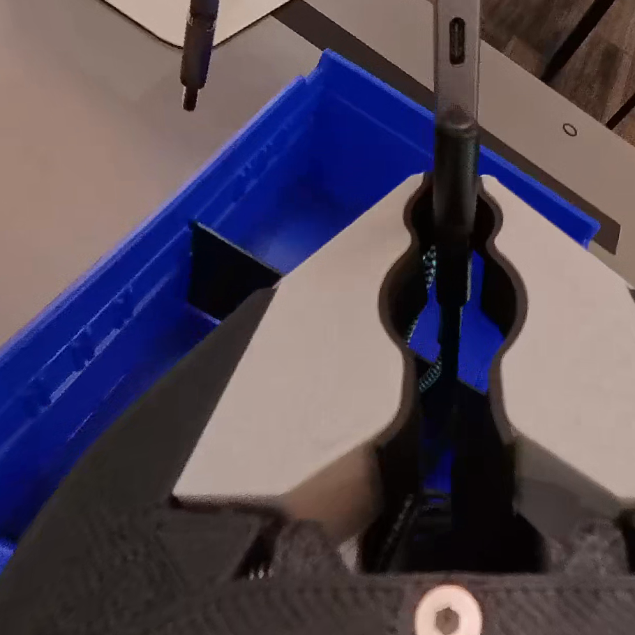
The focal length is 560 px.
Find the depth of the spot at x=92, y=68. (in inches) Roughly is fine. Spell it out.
sixteen inches

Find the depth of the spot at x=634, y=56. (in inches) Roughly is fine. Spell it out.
eighty-four inches

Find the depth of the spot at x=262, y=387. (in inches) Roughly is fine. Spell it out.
three inches

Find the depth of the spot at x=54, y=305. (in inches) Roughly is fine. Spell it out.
nine inches

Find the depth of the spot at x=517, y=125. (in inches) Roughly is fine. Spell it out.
twenty-one inches

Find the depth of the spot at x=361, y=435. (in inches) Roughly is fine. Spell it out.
three inches

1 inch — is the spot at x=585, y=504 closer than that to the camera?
no

